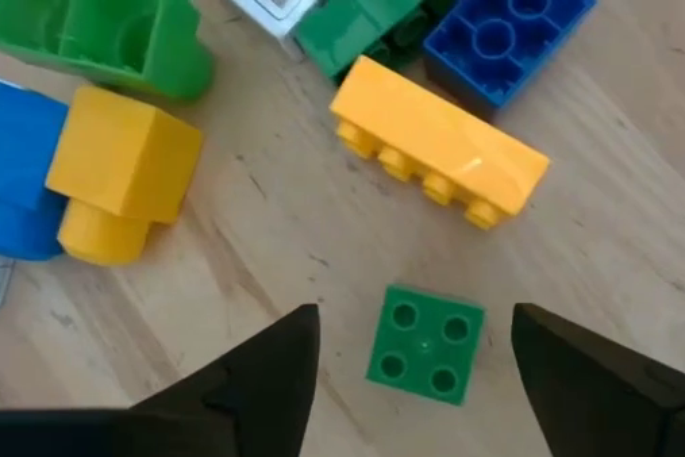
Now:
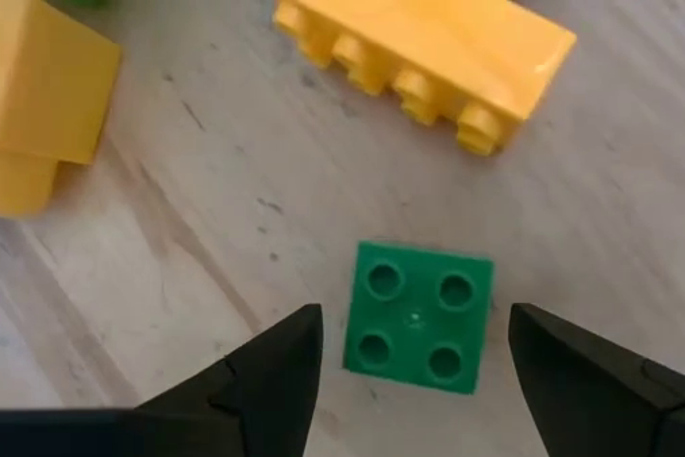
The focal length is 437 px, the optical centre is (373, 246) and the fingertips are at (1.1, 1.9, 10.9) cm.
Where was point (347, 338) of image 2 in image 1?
[372, 357]
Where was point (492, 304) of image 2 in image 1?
[482, 339]
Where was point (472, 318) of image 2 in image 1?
[465, 350]
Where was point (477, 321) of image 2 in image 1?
[469, 352]
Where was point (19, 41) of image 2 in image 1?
[145, 140]
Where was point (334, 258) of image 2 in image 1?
[366, 302]
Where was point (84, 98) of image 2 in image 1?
[176, 173]
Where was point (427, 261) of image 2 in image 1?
[437, 305]
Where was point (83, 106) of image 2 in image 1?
[175, 180]
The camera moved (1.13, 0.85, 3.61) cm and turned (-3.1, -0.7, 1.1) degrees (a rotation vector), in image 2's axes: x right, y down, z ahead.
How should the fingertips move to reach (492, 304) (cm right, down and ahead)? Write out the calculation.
Same point in image 1: (482, 339)
Lens distortion: small, but the point shifts too little to triangulate reliably
Estimated depth ≈ 11.5 cm
Right of the camera = (x - centre x) × depth / focal length = (492 - 373) × 11.5 / 437 = 3.1 cm
Down from the camera = (y - centre y) × depth / focal length = (304 - 246) × 11.5 / 437 = 1.5 cm
Offset = (right, down, depth) - fingertips = (3.1, 1.5, 11.5) - (1.1, 1.9, 10.9) = (2.0, -0.4, 0.6) cm
Would closing now pinch that exact spot? maybe
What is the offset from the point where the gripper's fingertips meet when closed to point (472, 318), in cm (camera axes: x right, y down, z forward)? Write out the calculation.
Same point in image 1: (465, 350)
Lens distortion: small
With the camera's turn undone = (465, 350) rotated by (3.1, 0.7, -1.1) degrees = (471, 324)
Parallax in y = 324 - 318 = 6 px, too small to triangulate
Estimated depth ≈ 10.0 cm
Right of the camera = (x - centre x) × depth / focal length = (472 - 373) × 10.0 / 437 = 2.3 cm
Down from the camera = (y - centre y) × depth / focal length = (318 - 246) × 10.0 / 437 = 1.6 cm
Offset = (right, down, depth) - fingertips = (2.3, 1.6, 10.0) - (1.1, 1.9, 10.9) = (1.2, -0.3, -0.9) cm
Would closing now pinch that exact spot? yes
